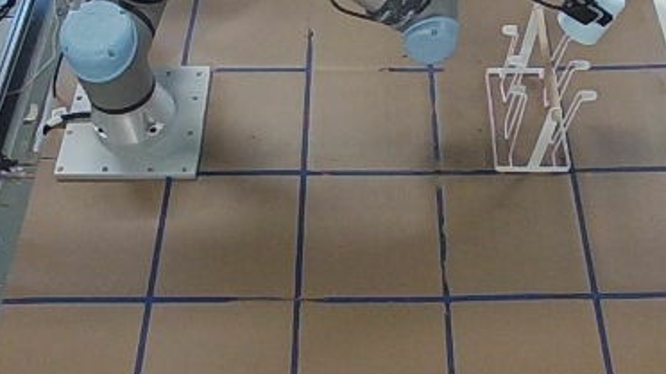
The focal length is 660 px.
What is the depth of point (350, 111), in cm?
124.9
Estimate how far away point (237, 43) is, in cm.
133.3
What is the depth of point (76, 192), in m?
1.163
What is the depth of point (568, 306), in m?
1.051
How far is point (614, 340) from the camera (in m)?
1.025
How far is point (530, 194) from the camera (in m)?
1.154
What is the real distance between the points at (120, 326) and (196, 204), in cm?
23.9
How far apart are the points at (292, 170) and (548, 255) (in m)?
0.466
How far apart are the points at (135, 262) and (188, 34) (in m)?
0.507
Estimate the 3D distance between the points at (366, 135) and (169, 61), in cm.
42.5
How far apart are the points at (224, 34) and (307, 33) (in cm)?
16.7
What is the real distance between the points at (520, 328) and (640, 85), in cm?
56.1
